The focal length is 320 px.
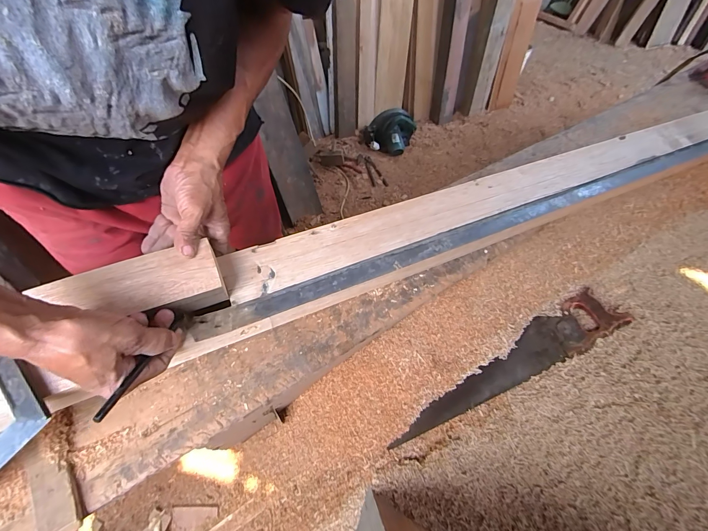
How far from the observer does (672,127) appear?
684 millimetres

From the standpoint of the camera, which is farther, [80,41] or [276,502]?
[276,502]

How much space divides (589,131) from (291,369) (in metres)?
0.868

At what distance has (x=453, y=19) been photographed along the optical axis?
1.504 m

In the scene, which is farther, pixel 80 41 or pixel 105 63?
pixel 105 63

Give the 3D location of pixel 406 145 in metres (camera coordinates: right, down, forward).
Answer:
(0.282, -0.640, 1.675)

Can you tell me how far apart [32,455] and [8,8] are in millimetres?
425

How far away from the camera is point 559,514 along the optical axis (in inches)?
18.16

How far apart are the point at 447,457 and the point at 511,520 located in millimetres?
125

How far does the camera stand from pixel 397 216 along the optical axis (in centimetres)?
50.1

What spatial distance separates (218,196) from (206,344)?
0.609ft

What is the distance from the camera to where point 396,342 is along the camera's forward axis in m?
0.688

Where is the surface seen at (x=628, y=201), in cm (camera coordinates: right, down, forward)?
(65.4, -15.2, 75.2)

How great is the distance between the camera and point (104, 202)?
0.447 m

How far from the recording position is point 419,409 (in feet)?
2.233

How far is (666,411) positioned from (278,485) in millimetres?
721

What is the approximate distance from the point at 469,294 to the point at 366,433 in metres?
0.374

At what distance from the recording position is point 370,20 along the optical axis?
147.2 cm

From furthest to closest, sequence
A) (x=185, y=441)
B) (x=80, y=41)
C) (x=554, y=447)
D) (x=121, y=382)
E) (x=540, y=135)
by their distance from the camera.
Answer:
1. (x=540, y=135)
2. (x=554, y=447)
3. (x=185, y=441)
4. (x=121, y=382)
5. (x=80, y=41)

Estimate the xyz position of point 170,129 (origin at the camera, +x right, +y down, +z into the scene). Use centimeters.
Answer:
(-19.1, -14.2, 32.8)

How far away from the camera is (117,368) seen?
28.8 centimetres

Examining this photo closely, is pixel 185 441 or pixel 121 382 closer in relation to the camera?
pixel 121 382

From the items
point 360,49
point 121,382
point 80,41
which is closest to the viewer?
point 80,41
